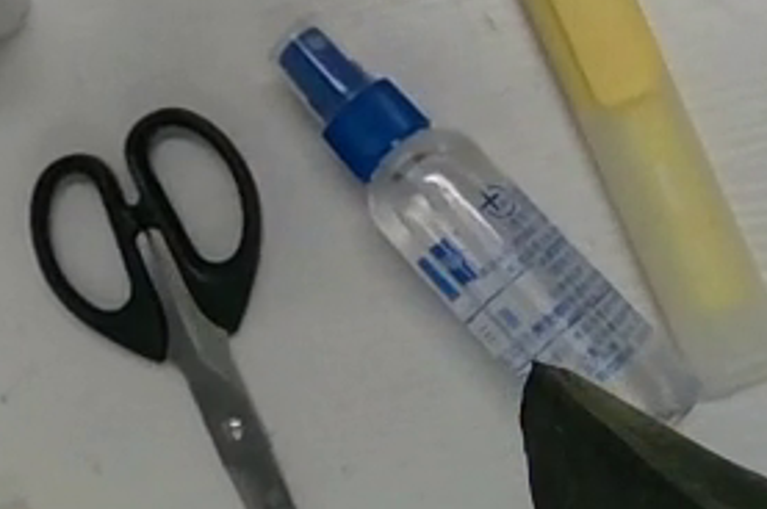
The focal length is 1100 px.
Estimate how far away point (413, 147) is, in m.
0.267
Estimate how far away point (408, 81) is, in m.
0.287
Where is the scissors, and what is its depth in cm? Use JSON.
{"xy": [181, 311], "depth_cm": 29.7}
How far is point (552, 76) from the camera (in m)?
0.279
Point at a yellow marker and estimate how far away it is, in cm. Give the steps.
Location: (582, 6)
Edges: (605, 182), (699, 140)
Size in pixels = sqrt((699 - 605)**2 + (182 - 140)**2) = 103 px
True size ~ 2.4 cm
Distance from the camera = focal length * true size / size in pixels = 1100 * 2.4 / 103 = 25.6 cm
